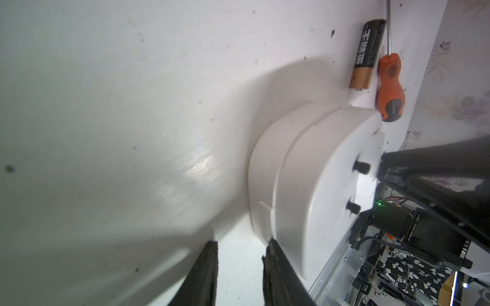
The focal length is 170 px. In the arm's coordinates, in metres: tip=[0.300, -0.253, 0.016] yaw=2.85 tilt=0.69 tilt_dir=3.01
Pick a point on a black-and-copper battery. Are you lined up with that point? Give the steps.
Black-and-copper battery: pixel (373, 30)
Where the gripper would land, going straight down: (231, 235)
Error right in the image ≈ 0.134 m
Error up in the image ≈ 0.116 m
Image right, in the arm's axes = (cos(yaw), sin(yaw)) = (cos(2.85), sin(2.85)) = (-0.958, 0.287)
Image up, in the arm's axes = (-sin(yaw), cos(yaw)) = (-0.287, -0.958)
Move = error right * image right + error up * image up = 0.134 * (-0.958, 0.287) + 0.116 * (-0.287, -0.958) = (-0.162, -0.073) m
New position = tip + move = (0.300, -0.253) + (-0.162, -0.073) = (0.138, -0.326) m
Length of the move = sqrt((-0.162)^2 + (-0.073)^2) = 0.178 m
Lined up (within 0.02 m)? 0.178 >= 0.02, so no
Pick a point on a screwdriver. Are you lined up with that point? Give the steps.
Screwdriver: pixel (390, 103)
Where the gripper would land, going straight down: (231, 235)
Error right in the image ≈ 0.224 m
Error up in the image ≈ 0.056 m
Image right, in the arm's axes = (cos(yaw), sin(yaw)) = (cos(2.85), sin(2.85)) = (-0.958, 0.287)
Image up, in the arm's axes = (-sin(yaw), cos(yaw)) = (-0.287, -0.958)
Move = error right * image right + error up * image up = 0.224 * (-0.958, 0.287) + 0.056 * (-0.287, -0.958) = (-0.231, 0.011) m
New position = tip + move = (0.300, -0.253) + (-0.231, 0.011) = (0.069, -0.242) m
Length of the move = sqrt((-0.231)^2 + 0.011^2) = 0.231 m
Lined up (within 0.02 m)? 0.231 >= 0.02, so no
